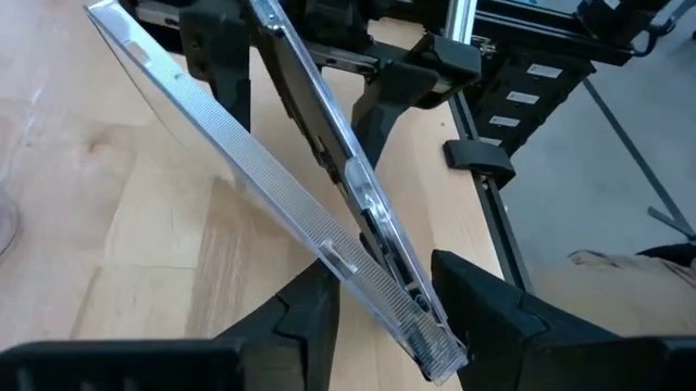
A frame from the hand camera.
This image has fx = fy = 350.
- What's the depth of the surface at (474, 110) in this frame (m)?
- 0.496m from the camera.
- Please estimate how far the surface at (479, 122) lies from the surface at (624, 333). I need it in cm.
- About 34.7cm, straight-line.
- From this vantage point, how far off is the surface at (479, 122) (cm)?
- Depth: 51.1cm.
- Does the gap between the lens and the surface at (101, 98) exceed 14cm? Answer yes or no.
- Yes.
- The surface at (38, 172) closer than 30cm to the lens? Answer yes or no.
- Yes.
